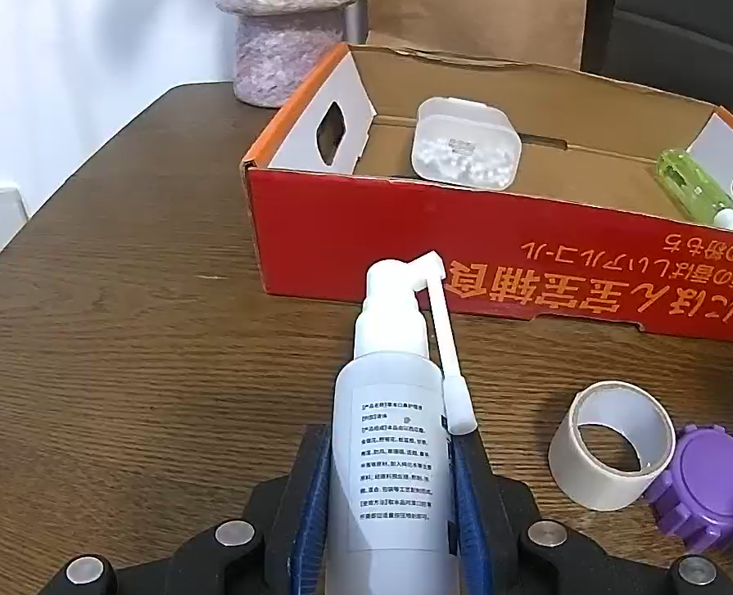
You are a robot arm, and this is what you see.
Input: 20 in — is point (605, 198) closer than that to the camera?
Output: Yes.
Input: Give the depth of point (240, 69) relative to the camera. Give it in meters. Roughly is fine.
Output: 0.42 m.
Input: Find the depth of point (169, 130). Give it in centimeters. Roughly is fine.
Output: 40 cm.
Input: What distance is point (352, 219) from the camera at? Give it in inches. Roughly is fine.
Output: 8 in.
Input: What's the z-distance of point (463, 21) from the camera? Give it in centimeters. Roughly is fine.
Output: 40 cm.
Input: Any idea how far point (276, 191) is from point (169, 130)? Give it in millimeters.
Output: 267 mm.
